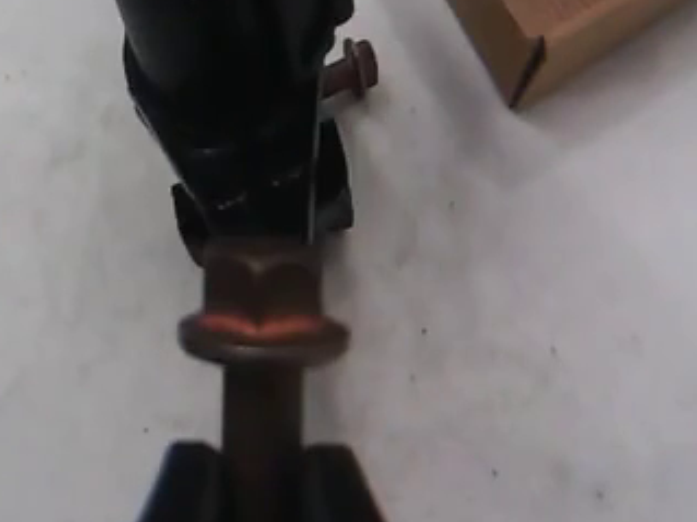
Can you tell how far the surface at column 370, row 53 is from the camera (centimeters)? 34.6
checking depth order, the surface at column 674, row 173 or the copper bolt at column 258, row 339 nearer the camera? copper bolt at column 258, row 339
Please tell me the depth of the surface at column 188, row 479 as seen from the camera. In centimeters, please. 11.1
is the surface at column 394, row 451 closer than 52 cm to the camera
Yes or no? yes
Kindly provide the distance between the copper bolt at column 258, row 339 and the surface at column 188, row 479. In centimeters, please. 1.5
